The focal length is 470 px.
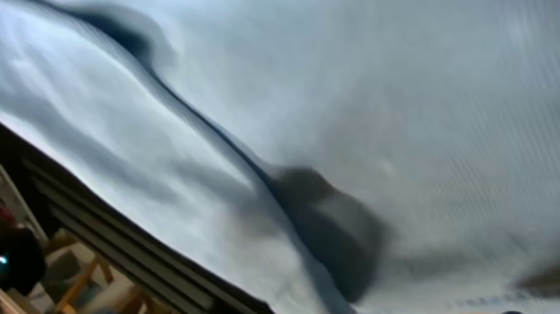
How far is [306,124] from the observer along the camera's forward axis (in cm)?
10.5

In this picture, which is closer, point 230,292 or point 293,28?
point 293,28

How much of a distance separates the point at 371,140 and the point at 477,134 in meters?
0.022

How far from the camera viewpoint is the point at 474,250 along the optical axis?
0.329 feet

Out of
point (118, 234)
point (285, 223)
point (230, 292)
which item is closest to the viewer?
point (285, 223)

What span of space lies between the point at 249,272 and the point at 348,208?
0.124ft

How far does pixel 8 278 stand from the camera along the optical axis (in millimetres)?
1551

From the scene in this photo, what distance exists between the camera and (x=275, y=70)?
0.104 meters

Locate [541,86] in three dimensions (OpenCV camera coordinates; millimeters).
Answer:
(43, -12, 75)

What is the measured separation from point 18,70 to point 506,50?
0.536 feet

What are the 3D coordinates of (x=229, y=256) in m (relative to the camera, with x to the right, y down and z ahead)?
(-0.014, 0.027, 0.131)

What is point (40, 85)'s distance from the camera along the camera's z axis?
6.57 inches

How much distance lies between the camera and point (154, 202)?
0.141 metres

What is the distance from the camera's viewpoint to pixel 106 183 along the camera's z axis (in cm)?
15.3

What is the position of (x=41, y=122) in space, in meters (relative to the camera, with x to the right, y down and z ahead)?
(-0.083, -0.012, 0.170)

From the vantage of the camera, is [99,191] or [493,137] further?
[99,191]

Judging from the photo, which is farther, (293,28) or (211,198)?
(211,198)

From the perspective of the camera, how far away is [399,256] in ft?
0.354

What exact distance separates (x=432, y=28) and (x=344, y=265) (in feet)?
0.202

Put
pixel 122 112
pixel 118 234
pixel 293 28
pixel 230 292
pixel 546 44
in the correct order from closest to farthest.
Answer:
pixel 546 44 → pixel 293 28 → pixel 122 112 → pixel 230 292 → pixel 118 234

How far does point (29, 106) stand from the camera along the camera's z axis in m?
0.173

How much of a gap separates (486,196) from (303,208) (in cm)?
4.2

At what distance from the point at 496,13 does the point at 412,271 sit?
0.061 metres
